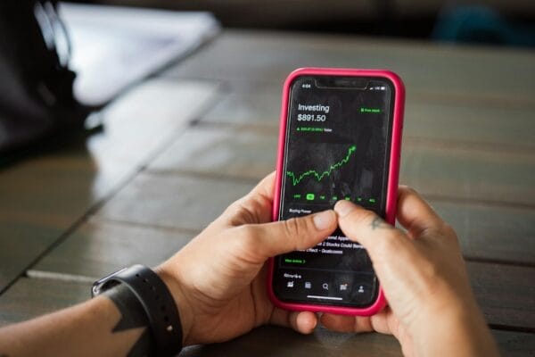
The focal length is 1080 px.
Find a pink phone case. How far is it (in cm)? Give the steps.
Pixel: (389, 189)
Opposite edges: (323, 311), (355, 70)
Size in the image = √((355 − 323)² + (311 − 70)²) = 243 px
Physical size ≈ 14.9 cm
Distance from the camera = focal length × physical size ÷ size in the image = 1080 × 14.9 ÷ 243 = 66.2 cm
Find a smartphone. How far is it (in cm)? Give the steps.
Pixel: (330, 173)
Opposite edges: (321, 311), (348, 70)
Size in the image = √((348 − 321)² + (311 − 70)²) = 243 px
Physical size ≈ 15.1 cm
Distance from the camera = focal length × physical size ÷ size in the image = 1080 × 15.1 ÷ 243 = 67.1 cm
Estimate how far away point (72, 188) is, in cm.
85.8
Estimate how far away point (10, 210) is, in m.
0.826
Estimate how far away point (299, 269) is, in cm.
66.1
